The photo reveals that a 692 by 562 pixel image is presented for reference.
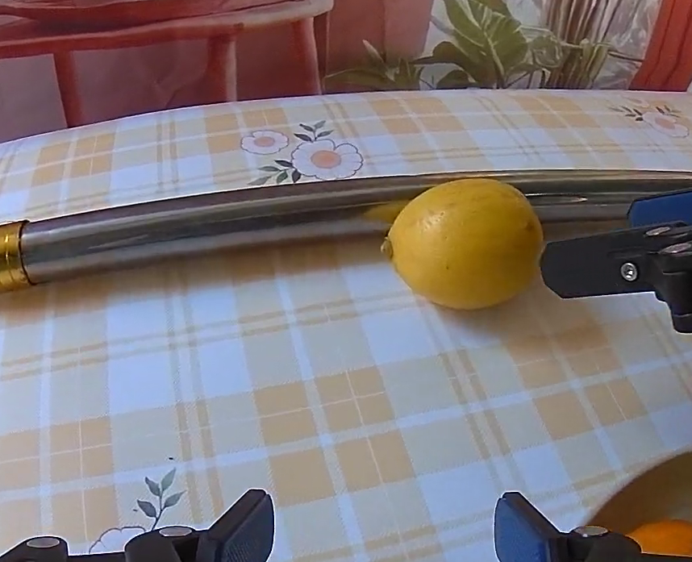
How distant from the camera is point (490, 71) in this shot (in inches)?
27.50

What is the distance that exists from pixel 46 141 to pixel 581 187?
32.0 cm

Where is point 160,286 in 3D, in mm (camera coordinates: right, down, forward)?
(-82, 1, 259)

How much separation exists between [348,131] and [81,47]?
1.355ft

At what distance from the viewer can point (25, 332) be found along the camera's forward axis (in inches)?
9.35

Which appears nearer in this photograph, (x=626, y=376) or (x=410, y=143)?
(x=626, y=376)

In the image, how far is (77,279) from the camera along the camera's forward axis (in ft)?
0.85

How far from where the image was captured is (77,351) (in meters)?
0.23

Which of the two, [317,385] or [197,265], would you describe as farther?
[197,265]

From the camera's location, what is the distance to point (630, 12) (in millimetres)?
635

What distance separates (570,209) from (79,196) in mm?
256

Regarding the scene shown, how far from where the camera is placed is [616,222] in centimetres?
30.3

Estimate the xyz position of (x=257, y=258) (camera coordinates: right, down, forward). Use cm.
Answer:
(-4.0, -1.1, 27.3)

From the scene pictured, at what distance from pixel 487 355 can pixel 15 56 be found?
61.6cm

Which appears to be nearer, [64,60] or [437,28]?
[64,60]

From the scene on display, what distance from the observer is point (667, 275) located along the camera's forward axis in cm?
11.9

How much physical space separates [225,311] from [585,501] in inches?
6.42

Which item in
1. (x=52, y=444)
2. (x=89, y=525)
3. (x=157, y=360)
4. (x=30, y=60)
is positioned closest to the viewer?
(x=89, y=525)

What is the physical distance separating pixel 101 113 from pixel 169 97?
3.38 inches

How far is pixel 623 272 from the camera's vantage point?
158 mm

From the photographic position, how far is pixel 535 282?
274 mm

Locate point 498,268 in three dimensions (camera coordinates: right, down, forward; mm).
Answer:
(58, -5, 229)

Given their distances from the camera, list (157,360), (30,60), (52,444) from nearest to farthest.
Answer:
(52,444) → (157,360) → (30,60)
